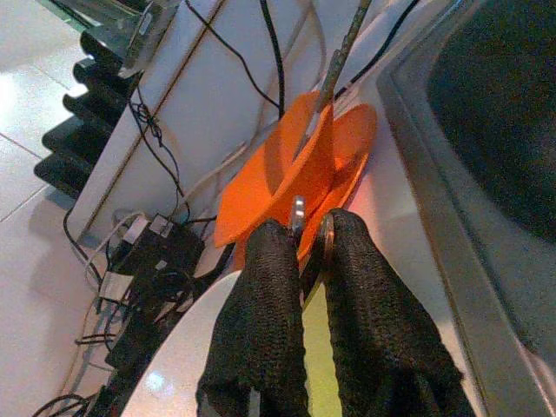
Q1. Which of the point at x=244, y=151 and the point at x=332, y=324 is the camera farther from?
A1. The point at x=244, y=151 is deeper.

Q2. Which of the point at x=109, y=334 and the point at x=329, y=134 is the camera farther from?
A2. The point at x=109, y=334 is deeper.

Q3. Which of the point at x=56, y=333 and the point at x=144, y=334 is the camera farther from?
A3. The point at x=56, y=333 is deeper.

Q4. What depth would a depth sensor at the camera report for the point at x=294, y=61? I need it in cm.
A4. I'd say 45 centimetres.

